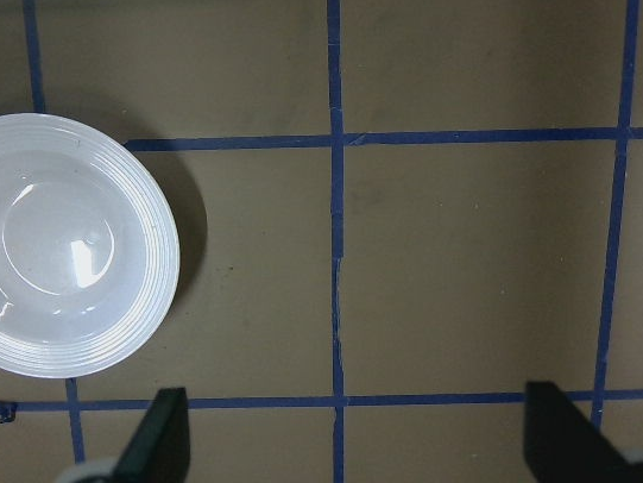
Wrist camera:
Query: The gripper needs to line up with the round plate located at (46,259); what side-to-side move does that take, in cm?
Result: It's 24.2 cm to the left.
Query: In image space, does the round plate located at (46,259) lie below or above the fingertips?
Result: In the picture, the round plate located at (46,259) is above the fingertips.
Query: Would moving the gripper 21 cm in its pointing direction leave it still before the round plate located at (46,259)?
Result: Yes.
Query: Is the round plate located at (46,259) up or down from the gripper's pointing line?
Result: You'd move down.
